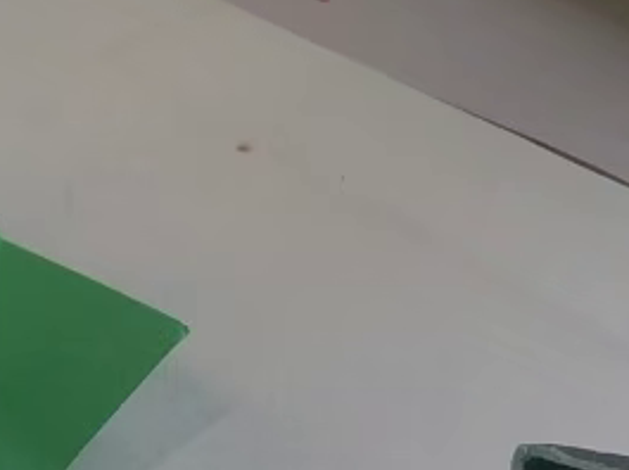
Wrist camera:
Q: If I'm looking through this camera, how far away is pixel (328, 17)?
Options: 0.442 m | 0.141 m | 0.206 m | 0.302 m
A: 0.302 m
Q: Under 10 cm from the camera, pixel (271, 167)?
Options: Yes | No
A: No
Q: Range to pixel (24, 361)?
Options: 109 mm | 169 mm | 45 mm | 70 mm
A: 169 mm
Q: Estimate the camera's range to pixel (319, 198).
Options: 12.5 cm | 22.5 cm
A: 22.5 cm
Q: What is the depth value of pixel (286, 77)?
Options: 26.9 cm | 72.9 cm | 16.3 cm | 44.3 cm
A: 26.9 cm
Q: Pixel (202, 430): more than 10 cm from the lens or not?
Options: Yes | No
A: Yes
